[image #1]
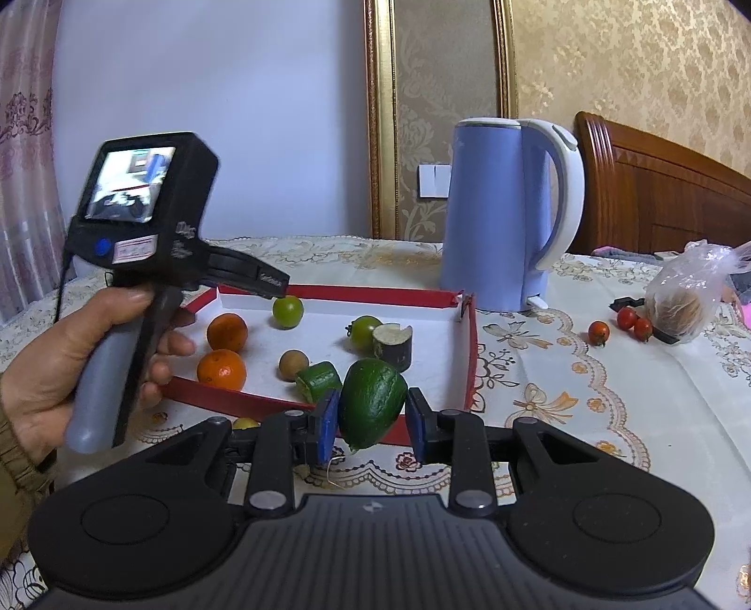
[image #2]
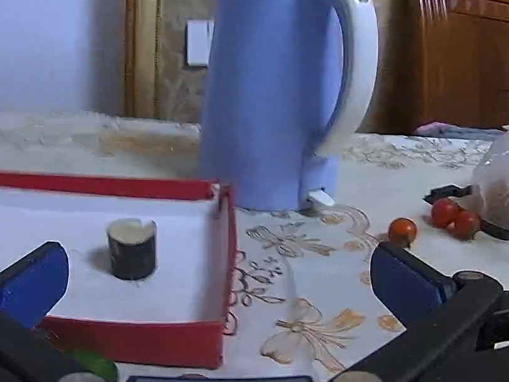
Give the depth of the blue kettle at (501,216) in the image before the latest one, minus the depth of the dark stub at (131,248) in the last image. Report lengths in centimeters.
6.1cm

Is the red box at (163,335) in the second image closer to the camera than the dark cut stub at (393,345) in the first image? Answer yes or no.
yes

